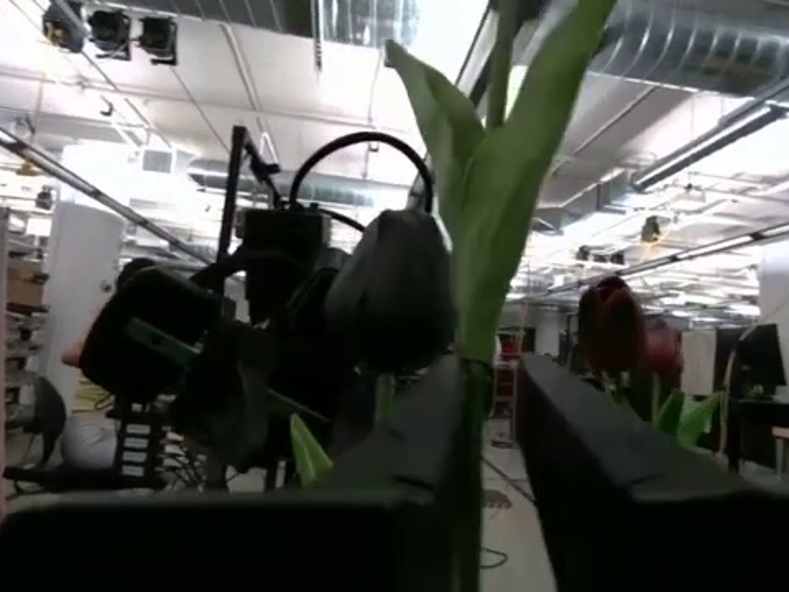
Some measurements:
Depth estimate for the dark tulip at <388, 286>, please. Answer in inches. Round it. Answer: Roughly 6 in from the viewpoint.
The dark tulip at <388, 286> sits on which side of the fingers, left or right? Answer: Left!
